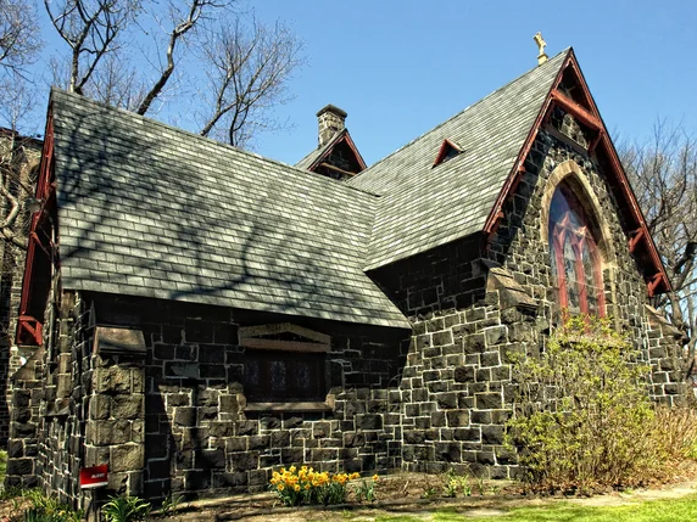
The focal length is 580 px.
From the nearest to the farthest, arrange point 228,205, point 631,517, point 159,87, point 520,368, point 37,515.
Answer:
point 631,517
point 37,515
point 520,368
point 228,205
point 159,87

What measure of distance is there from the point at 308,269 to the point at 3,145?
61.2 ft

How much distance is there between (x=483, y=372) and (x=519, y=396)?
2.55ft

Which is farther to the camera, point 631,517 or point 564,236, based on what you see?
point 564,236

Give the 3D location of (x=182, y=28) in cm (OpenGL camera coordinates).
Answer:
(-645, 903, -2259)

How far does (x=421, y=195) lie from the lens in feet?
49.2

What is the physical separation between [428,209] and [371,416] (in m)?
4.92

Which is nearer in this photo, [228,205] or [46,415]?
[46,415]

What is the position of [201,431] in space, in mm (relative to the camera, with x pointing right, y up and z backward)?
(-2357, -2739, -9352)

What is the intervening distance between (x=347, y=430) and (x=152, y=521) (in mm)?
4496

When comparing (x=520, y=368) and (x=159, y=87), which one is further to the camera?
(x=159, y=87)

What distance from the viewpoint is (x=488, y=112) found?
16422mm

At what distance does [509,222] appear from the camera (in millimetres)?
11930

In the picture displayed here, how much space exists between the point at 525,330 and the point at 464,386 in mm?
1582

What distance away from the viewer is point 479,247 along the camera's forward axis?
11305 mm

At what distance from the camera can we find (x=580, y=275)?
13945 mm

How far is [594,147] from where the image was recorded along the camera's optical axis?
594 inches

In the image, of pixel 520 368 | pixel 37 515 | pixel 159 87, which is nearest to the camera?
pixel 37 515

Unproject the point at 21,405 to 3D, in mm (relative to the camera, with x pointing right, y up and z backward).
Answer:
(-6692, -2966, -11914)

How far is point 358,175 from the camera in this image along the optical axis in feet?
74.2

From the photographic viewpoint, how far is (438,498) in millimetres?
8547

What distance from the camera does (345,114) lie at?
2483 centimetres

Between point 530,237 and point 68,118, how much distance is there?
9891 mm
